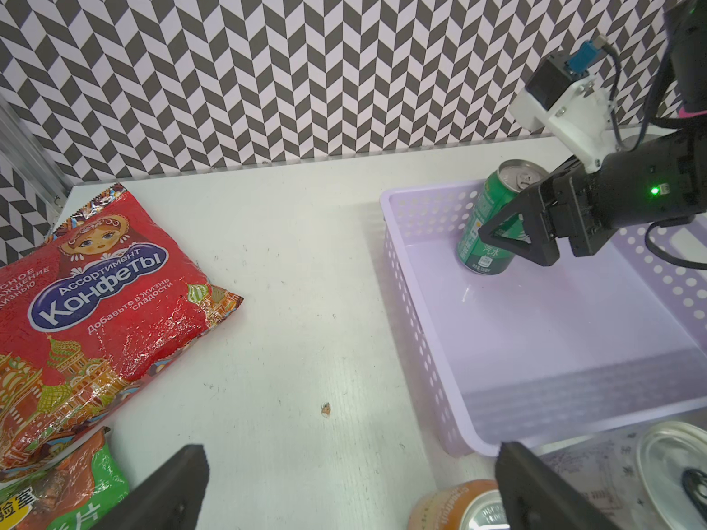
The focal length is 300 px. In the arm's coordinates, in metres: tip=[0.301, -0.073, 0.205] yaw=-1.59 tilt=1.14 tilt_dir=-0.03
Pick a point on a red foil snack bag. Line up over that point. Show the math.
Red foil snack bag: at (65, 329)
Where the gripper would land: (336, 503)
Offset right in the image ≈ -0.261 m
Offset up in the image ≈ 0.128 m
Image right, in the arm's axes = (cos(yaw), sin(yaw)) = (cos(-1.59), sin(-1.59)) = (-0.019, -1.000)
Image up, in the arm's axes = (-sin(yaw), cos(yaw)) = (1.000, -0.019)
Move = offset right * image right + offset up * image up = -0.261 * (-0.019, -1.000) + 0.128 * (1.000, -0.019) = (0.133, 0.259) m
Goal = tip + move = (0.301, -0.073) + (0.133, 0.259) = (0.434, 0.186) m
Length of the move = sqrt(0.133^2 + 0.259^2) = 0.291 m
Lined up already (within 0.02 m)? 0.291 >= 0.02, so no
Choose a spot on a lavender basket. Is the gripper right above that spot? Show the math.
Lavender basket: at (601, 342)
Where the gripper would land: (336, 503)
Offset right in the image ≈ 0.289 m
Offset up in the image ≈ 0.134 m
Image right, in the arm's axes = (cos(yaw), sin(yaw)) = (cos(-1.59), sin(-1.59)) = (-0.019, -1.000)
Image up, in the arm's axes = (-sin(yaw), cos(yaw)) = (1.000, -0.019)
Move = offset right * image right + offset up * image up = 0.289 * (-0.019, -1.000) + 0.134 * (1.000, -0.019) = (0.129, -0.292) m
Goal = tip + move = (0.301, -0.073) + (0.129, -0.292) = (0.430, -0.365) m
Length of the move = sqrt(0.129^2 + (-0.292)^2) = 0.319 m
Lined up (within 0.02 m)? 0.319 >= 0.02, so no
